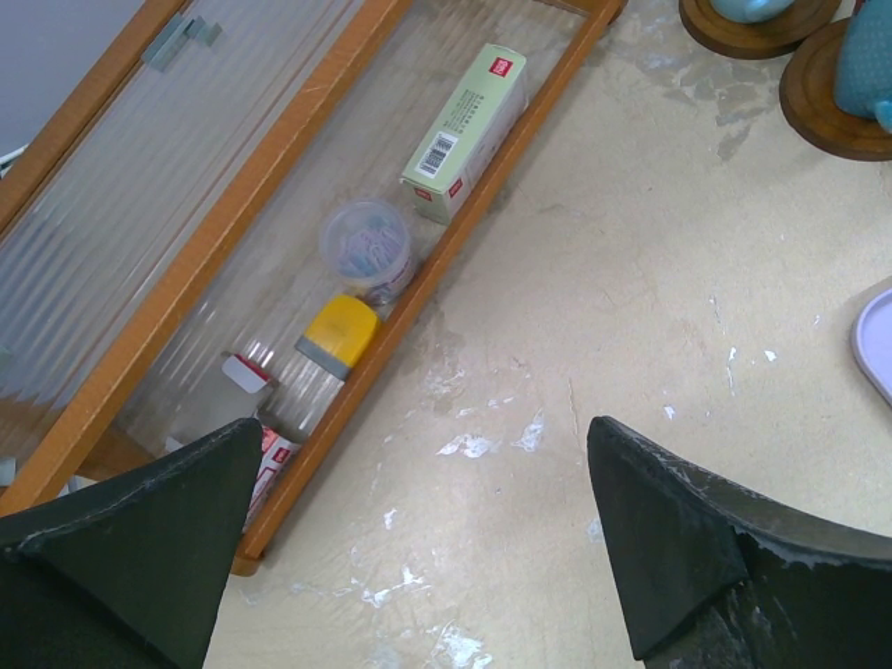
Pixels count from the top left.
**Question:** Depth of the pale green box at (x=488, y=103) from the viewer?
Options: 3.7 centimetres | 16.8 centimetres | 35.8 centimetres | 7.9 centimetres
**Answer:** 35.8 centimetres

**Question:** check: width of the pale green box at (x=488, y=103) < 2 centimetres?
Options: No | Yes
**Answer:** No

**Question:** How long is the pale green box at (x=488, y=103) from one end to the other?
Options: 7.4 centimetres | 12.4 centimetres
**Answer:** 12.4 centimetres

